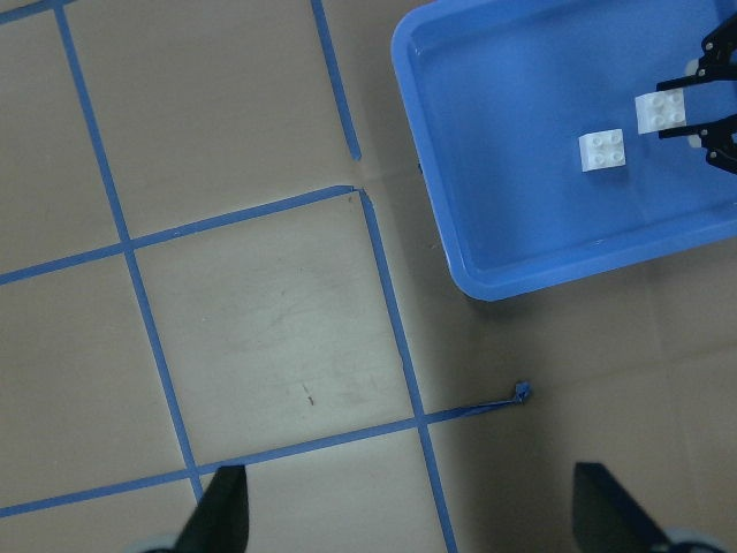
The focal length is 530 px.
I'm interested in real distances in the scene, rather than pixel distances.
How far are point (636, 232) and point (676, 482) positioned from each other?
0.822ft

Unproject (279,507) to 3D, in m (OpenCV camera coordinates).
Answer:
(-0.095, 0.235, 0.549)

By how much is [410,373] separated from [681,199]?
0.986ft

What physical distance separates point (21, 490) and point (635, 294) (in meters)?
0.657

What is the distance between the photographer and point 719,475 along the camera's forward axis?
52.1 cm

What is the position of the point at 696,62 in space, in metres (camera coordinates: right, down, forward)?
(0.258, -0.172, 0.423)

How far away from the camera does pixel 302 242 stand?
0.519 meters

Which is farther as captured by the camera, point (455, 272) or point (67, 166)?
point (67, 166)

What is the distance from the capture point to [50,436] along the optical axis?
55.4cm

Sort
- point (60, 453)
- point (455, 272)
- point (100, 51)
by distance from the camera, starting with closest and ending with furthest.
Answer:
1. point (455, 272)
2. point (100, 51)
3. point (60, 453)

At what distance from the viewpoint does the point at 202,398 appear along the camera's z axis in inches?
21.31

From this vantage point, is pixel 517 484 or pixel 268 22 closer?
pixel 268 22

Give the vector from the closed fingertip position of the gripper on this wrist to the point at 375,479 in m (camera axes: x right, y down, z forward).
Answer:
(-0.008, 0.146, 0.380)

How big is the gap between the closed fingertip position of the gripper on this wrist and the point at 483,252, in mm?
371

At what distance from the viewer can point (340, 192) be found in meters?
0.512

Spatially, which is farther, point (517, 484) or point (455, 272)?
point (517, 484)

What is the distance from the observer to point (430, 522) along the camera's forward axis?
54.2cm

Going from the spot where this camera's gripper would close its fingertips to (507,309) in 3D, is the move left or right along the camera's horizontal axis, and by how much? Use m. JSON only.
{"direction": "right", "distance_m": 0.118}

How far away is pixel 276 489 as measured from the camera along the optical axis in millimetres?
547

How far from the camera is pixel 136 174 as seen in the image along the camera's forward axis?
521 millimetres

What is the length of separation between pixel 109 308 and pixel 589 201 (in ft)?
1.570

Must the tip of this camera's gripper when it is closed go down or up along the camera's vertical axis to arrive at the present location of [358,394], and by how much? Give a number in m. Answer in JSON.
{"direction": "down", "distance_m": 0.058}

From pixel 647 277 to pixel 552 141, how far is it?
15.7 centimetres

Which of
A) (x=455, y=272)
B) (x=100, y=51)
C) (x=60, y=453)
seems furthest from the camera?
(x=60, y=453)

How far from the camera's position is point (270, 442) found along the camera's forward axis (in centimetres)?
54.3

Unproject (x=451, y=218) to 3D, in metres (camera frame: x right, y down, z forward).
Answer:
(0.072, -0.054, 0.478)

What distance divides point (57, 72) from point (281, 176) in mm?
241
